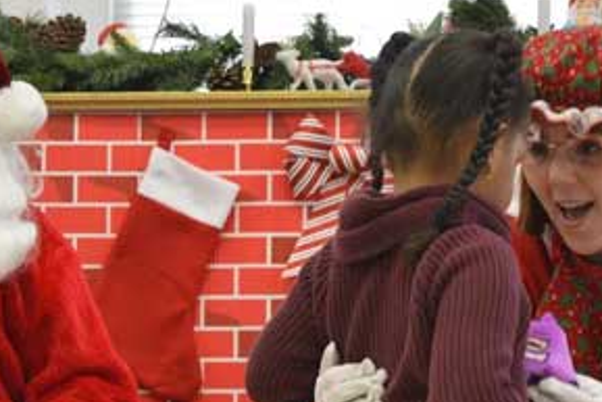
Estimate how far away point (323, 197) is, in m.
3.47
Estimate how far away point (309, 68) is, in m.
3.54
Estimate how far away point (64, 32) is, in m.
3.66
